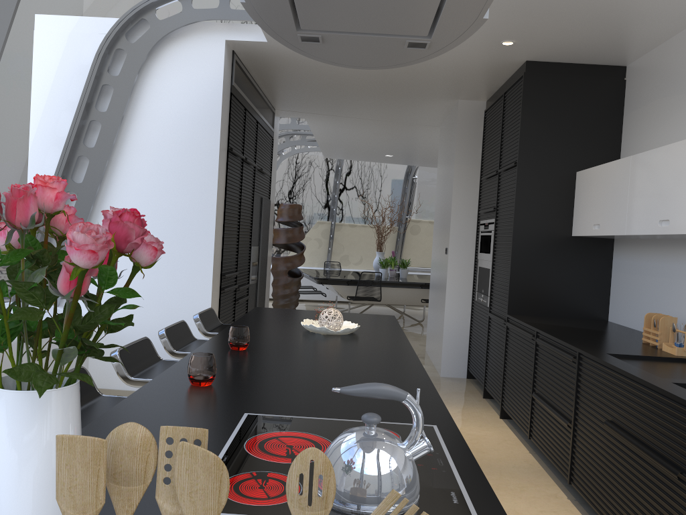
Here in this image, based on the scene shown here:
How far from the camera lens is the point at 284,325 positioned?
138 inches

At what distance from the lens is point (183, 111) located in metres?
4.74

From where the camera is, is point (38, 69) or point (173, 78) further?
point (173, 78)

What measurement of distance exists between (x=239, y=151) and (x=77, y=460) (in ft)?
16.2

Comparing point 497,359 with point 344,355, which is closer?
point 344,355

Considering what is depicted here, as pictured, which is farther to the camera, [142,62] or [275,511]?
[142,62]

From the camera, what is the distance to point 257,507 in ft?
3.75

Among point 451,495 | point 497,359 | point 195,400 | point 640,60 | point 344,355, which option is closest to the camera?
point 451,495

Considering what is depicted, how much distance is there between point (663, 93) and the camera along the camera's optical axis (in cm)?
415

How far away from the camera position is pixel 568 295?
4.80 meters

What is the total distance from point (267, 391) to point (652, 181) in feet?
9.04

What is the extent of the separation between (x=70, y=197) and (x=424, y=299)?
924 centimetres

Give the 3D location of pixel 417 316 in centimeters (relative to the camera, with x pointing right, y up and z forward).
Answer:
(142, -112, 1137)

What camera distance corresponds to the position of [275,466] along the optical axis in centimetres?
135

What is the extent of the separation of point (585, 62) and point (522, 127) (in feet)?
2.33

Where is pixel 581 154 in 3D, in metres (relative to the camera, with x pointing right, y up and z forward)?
(1.92, 0.83, 4.77)

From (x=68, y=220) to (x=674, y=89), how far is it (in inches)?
166

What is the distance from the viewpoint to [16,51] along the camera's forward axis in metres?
3.68

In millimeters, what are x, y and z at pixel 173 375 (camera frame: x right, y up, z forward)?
(-609, -426, 2141)

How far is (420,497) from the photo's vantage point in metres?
1.24

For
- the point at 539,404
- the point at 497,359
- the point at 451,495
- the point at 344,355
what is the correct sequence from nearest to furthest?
the point at 451,495 → the point at 344,355 → the point at 539,404 → the point at 497,359

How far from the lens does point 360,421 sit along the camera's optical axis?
1729 mm

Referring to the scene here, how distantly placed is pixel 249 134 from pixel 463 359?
3.19 meters
